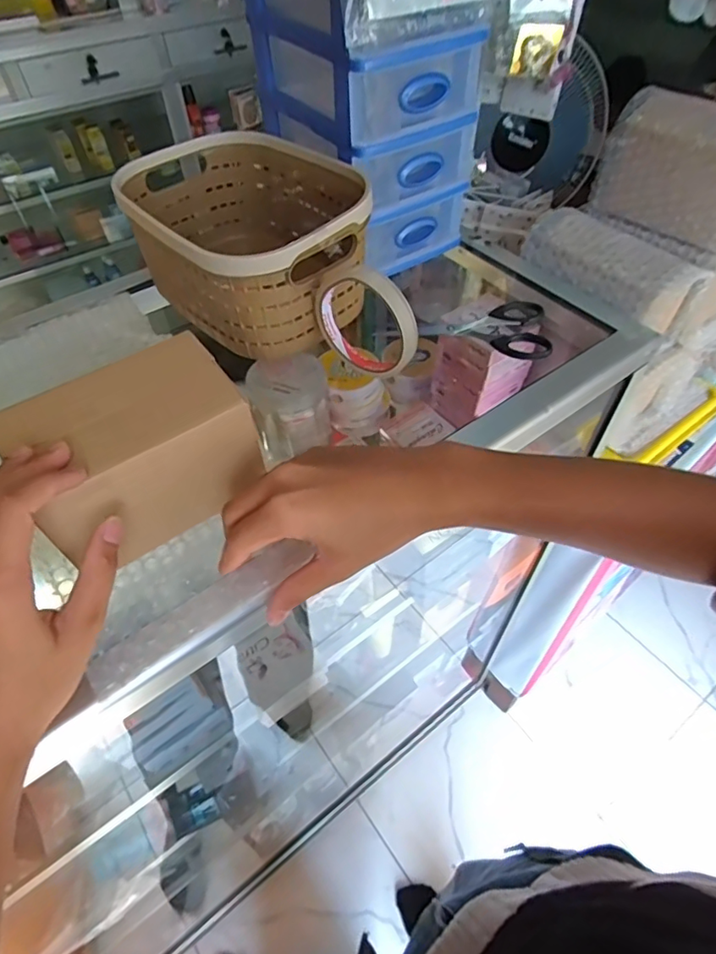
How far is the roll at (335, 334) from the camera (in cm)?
41.9
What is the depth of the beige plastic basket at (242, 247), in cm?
47.4
